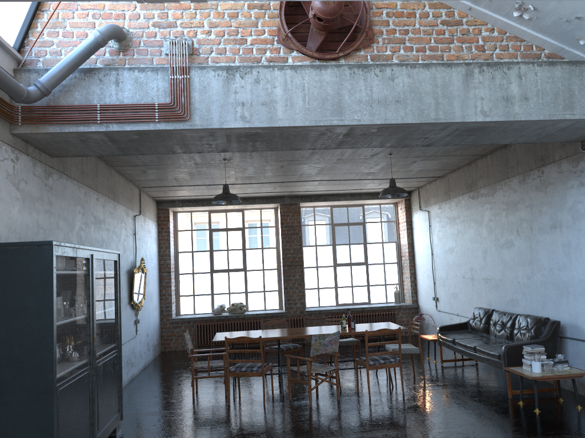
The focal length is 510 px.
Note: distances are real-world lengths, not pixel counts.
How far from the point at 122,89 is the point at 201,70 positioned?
2.70ft

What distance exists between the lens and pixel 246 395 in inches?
313

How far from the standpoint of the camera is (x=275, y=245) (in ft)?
46.9

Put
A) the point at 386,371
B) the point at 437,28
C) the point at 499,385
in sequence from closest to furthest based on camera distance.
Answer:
1. the point at 437,28
2. the point at 499,385
3. the point at 386,371

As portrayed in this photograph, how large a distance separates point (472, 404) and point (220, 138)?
15.8 feet

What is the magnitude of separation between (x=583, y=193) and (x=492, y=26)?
8.80ft

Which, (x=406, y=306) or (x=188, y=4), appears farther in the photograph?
(x=406, y=306)

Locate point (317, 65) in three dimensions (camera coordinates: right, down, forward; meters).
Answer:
(0.27, -1.63, 5.38)

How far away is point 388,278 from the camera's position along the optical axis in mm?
14468

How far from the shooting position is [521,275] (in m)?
8.43

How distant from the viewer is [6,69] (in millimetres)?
4933

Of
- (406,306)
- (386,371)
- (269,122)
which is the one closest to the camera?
(269,122)

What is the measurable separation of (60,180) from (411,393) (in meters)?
5.72

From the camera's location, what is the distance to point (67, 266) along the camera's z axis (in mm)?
4868

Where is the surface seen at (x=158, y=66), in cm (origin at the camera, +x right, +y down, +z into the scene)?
(-141, -161, 534)

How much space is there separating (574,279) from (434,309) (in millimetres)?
5586

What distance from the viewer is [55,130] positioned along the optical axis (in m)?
5.07

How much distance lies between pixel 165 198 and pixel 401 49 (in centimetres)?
869

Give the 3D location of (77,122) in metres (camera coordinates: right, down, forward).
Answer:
(-2.15, -0.96, 5.07)

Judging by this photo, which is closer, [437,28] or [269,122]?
[269,122]

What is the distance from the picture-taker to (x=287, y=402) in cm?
738

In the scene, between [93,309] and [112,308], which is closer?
[93,309]

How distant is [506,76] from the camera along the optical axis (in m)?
5.56
